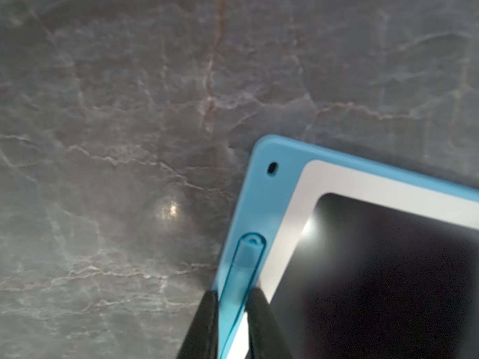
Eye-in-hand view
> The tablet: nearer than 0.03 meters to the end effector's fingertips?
Nope.
